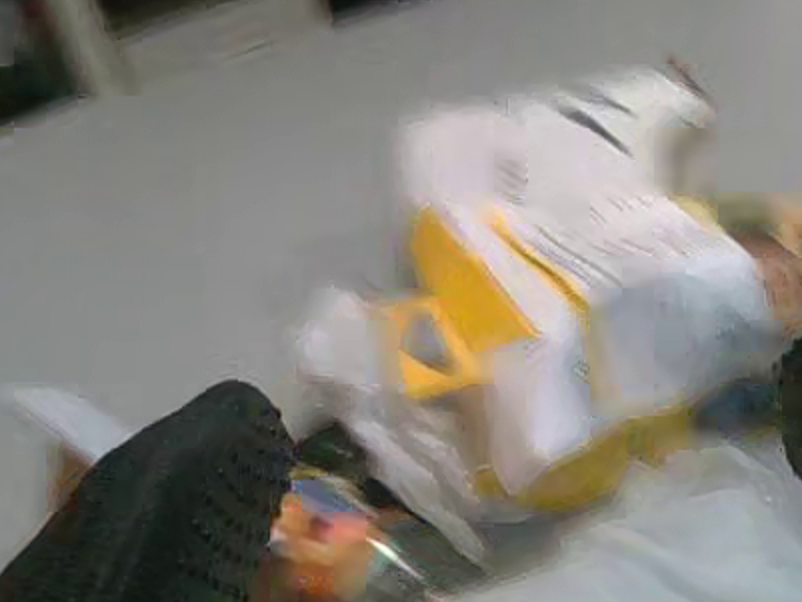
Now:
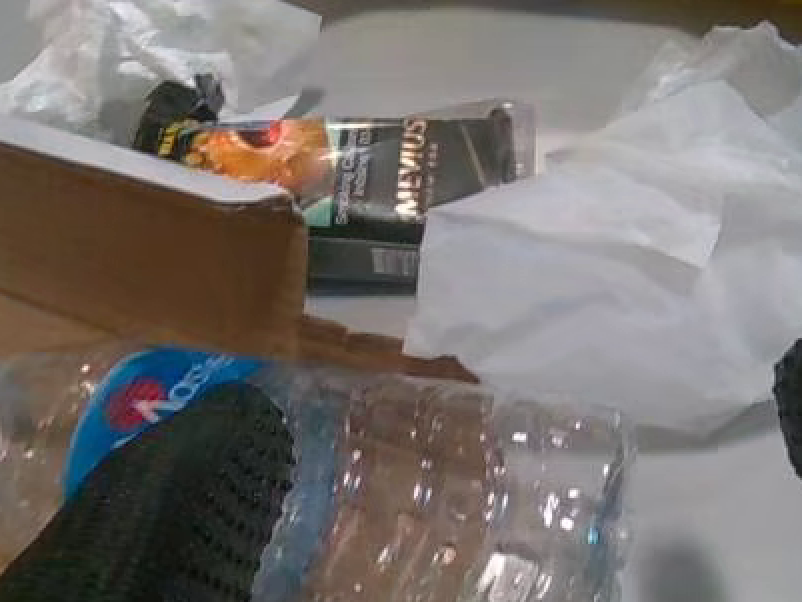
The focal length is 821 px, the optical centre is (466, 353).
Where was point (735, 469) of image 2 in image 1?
out of view
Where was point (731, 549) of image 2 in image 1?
out of view
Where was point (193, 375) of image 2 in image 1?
out of view
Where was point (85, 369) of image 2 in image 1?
out of view
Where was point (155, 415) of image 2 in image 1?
out of view
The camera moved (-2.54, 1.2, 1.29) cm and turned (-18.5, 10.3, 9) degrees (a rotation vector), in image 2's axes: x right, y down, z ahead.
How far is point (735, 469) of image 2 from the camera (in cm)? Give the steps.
Match in image 1: out of view, so can't triangulate
Depth by eye ~ 16.8 cm
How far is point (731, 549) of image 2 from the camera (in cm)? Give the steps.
Match in image 1: out of view, so can't triangulate
Depth by eye ~ 16.0 cm
